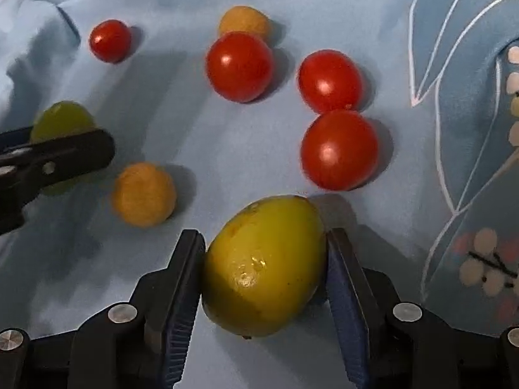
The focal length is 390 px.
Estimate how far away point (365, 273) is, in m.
0.096
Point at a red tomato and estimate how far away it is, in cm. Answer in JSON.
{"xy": [338, 143], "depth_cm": 12.9}
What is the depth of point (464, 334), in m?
0.071
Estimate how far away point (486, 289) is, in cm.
8.8
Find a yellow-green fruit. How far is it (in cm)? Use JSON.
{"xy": [265, 263], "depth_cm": 10.1}
